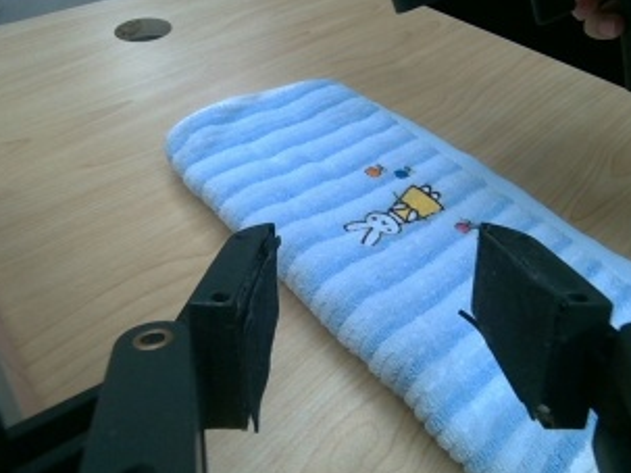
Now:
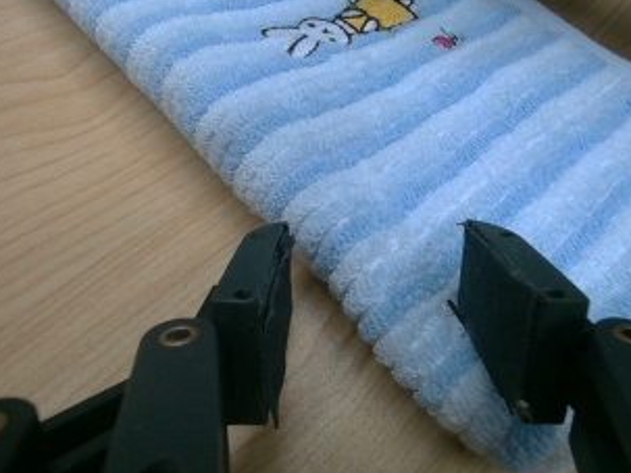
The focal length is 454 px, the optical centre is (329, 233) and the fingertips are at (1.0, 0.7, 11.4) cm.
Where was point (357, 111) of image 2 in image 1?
[410, 283]
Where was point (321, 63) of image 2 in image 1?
[384, 249]
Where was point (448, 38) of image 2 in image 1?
[465, 224]
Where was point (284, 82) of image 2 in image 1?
[364, 266]
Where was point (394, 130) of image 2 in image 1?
[435, 295]
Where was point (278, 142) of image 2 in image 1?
[365, 309]
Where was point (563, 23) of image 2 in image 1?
[543, 209]
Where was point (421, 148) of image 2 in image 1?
[454, 309]
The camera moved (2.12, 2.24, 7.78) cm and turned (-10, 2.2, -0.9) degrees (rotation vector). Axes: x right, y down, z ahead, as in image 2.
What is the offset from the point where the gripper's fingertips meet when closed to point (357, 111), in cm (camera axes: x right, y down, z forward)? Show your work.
In image 1: (410, 283)
Lens distortion: small
Corrected for the turn = (410, 283) rotated by (10, -2.2, 0.9) degrees = (392, 205)
Shift in y = 205 − 111 = 94 px
Pixels from centre = 205 − 233 = -28 px
Depth = (focal length × move down − pixels from centre × move ahead) ÷ shift = (454 × 2.24 − (-28) × 7.78) ÷ 94 = (1016.96 − (-217.84)) ÷ 94 = 1234.8 ÷ 94 = 13.1 cm
Right of the camera = (x − centre x) × depth ÷ focal length = (357 − 329) × 13.1 ÷ 454 = 0.8 cm
Down from the camera = (y − centre y) × depth ÷ focal length = (111 − 233) × 13.1 ÷ 454 = -3.5 cm
Offset = (right, down, depth) − fingertips = (0.8, -3.5, 13.1) − (1.0, 0.7, 11.4) = (-0.2, -4.2, 1.7) cm
Is that point where the fingertips would close? no
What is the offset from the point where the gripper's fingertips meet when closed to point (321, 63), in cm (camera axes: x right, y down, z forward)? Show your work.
In image 1: (384, 249)
Lens distortion: small
Corrected for the turn = (384, 249) rotated by (10, -2.2, 0.9) degrees = (367, 170)
Shift in y = 170 − 63 = 107 px
Pixels from centre = 170 − 233 = -63 px
Depth = (focal length × move down − pixels from centre × move ahead) ÷ shift = (454 × 2.24 − (-63) × 7.78) ÷ 107 = (1016.96 − (-490.14)) ÷ 107 = 1507.1 ÷ 107 = 14.1 cm
Right of the camera = (x − centre x) × depth ÷ focal length = (321 − 329) × 14.1 ÷ 454 = -0.2 cm
Down from the camera = (y − centre y) × depth ÷ focal length = (63 − 233) × 14.1 ÷ 454 = -5.3 cm
Offset = (right, down, depth) − fingertips = (-0.2, -5.3, 14.1) − (1.0, 0.7, 11.4) = (-1.2, -6.0, 2.7) cm
Is that point where the fingertips would close? no
